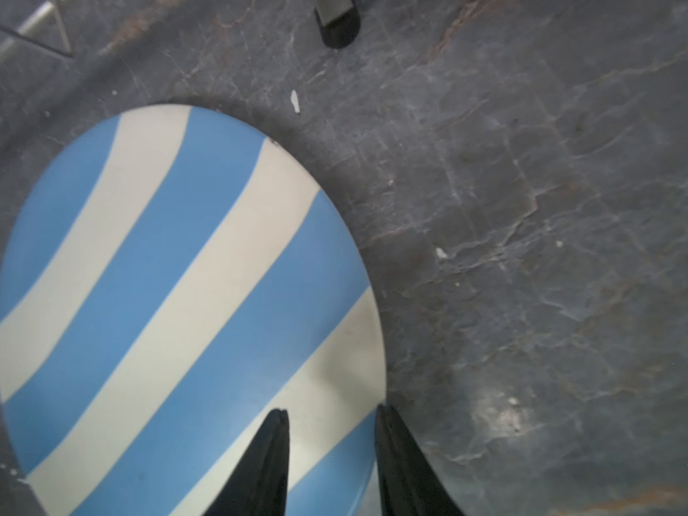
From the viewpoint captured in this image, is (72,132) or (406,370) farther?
(72,132)

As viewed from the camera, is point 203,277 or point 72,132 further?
point 72,132

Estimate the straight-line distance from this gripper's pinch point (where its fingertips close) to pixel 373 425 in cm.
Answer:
2.1

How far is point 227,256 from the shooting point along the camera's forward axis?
0.119m

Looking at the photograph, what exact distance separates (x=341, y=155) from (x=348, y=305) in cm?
5.5

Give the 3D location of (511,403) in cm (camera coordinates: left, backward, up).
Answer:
(-5.8, -10.4, -4.8)

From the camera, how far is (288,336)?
11.3 cm

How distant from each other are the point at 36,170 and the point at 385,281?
194 millimetres

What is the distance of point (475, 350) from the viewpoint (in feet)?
0.348

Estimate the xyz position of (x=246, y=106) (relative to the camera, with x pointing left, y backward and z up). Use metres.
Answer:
(0.043, -0.123, 0.061)

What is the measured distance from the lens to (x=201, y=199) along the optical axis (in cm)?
12.1

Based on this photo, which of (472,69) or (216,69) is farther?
(216,69)

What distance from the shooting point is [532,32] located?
10.0cm

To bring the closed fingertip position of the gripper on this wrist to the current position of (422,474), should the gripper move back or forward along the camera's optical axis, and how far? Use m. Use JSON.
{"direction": "back", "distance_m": 0.029}

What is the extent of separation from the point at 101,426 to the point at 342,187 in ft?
0.514

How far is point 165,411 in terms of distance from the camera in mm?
127

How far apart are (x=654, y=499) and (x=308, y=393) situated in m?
0.116

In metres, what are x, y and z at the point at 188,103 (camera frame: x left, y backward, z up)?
(0.071, -0.128, 0.066)

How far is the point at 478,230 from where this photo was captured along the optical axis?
105mm

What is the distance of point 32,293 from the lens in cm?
14.2

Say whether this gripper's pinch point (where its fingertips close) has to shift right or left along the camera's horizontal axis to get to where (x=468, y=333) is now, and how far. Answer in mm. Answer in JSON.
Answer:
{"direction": "right", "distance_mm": 50}

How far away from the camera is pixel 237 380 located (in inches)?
4.67

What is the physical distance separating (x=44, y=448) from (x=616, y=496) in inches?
9.74

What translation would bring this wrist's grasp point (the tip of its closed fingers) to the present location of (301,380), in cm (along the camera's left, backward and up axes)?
(1.1, -1.8, 0.5)

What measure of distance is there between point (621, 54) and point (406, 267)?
0.092m
